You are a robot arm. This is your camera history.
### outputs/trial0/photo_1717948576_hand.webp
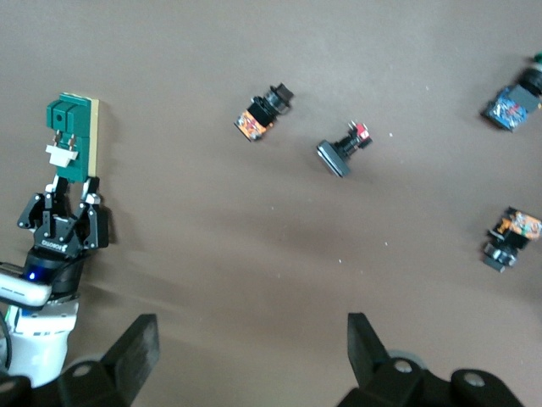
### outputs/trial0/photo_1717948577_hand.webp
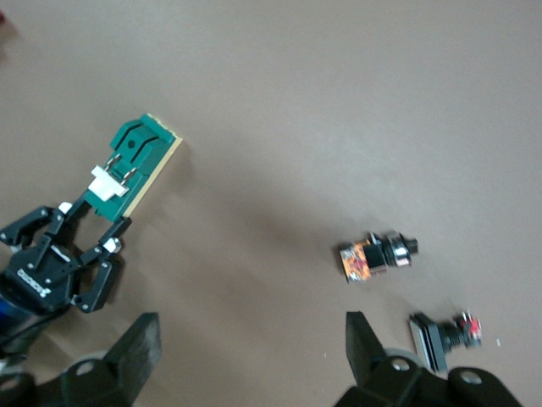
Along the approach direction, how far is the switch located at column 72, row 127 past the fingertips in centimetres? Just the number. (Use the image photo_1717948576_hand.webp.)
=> 29.4
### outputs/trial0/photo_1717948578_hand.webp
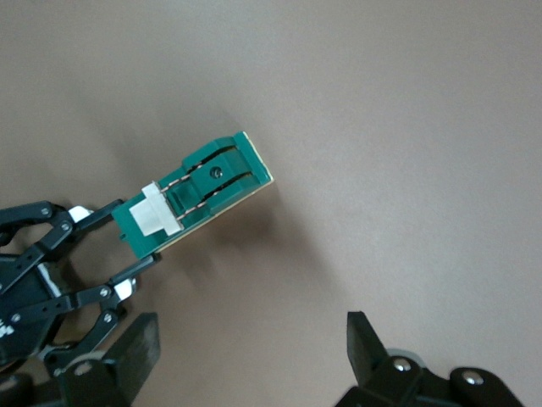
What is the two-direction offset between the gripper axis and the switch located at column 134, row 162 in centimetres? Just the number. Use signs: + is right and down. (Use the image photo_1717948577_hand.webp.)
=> [-13.0, -8.3]
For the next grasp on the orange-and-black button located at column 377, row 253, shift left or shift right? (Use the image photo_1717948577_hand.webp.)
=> right
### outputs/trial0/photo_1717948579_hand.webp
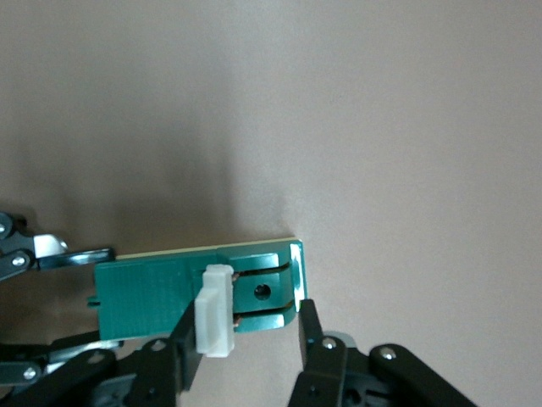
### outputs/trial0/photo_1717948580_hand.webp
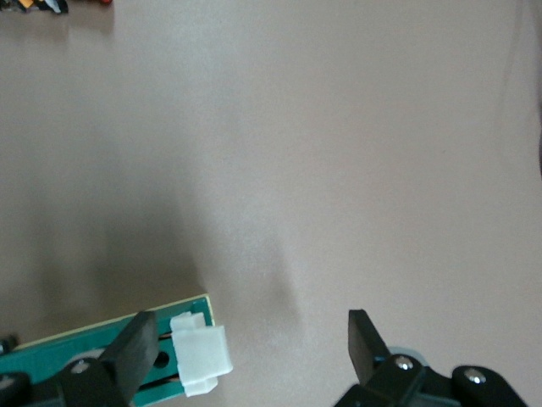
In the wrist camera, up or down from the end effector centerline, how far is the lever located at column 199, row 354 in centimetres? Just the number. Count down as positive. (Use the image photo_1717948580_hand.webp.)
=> +1.5
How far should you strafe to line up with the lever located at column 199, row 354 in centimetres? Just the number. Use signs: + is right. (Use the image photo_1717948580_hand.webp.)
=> -2.6
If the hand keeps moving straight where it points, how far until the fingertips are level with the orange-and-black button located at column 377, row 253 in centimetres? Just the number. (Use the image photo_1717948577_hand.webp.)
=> 16.0
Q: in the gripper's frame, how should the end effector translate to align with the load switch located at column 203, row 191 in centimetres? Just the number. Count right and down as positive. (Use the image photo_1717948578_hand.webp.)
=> [-3.7, -6.1]
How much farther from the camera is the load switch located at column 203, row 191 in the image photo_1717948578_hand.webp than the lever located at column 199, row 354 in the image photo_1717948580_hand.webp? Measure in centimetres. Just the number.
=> 6.4
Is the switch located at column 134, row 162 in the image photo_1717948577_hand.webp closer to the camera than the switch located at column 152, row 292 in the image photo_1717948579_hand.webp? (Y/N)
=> N
